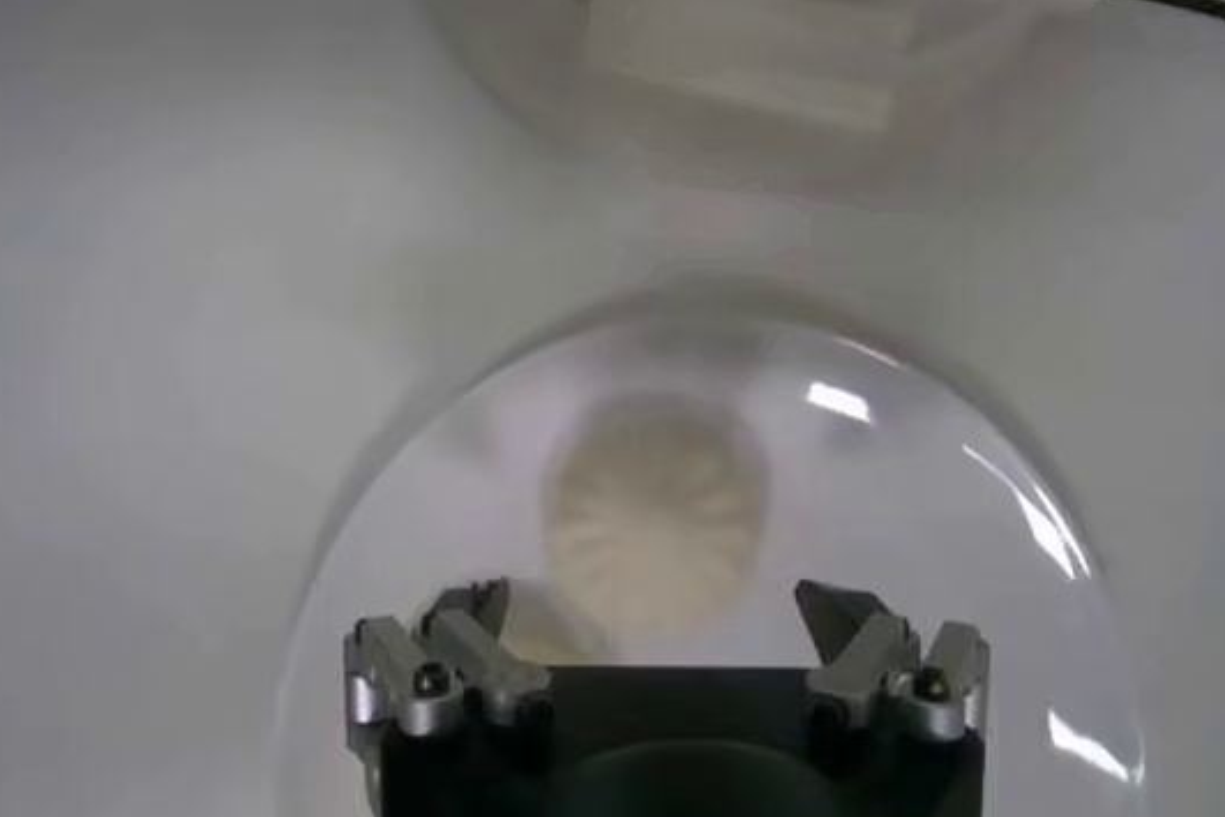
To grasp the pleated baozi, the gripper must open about 3.4 inches.
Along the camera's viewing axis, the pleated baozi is 11.6 inches out.
